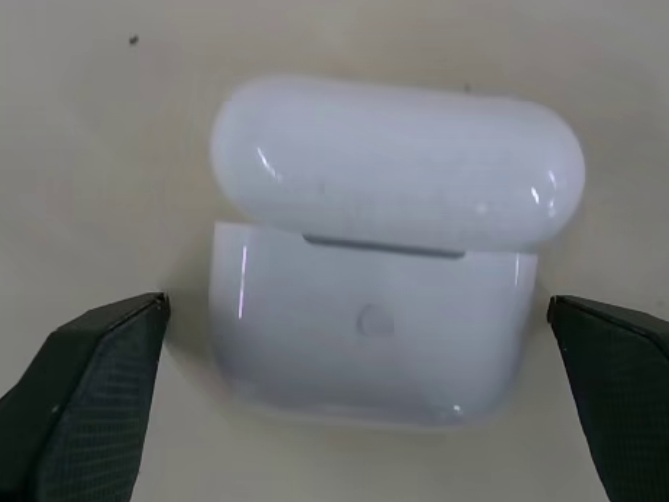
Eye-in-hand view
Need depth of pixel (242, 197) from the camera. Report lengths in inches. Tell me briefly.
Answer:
Depth: 3.1 inches.
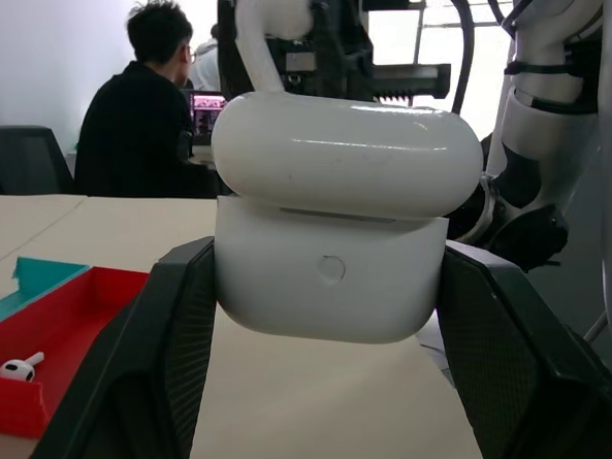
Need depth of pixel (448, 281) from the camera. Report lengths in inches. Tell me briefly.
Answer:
Depth: 3.5 inches.
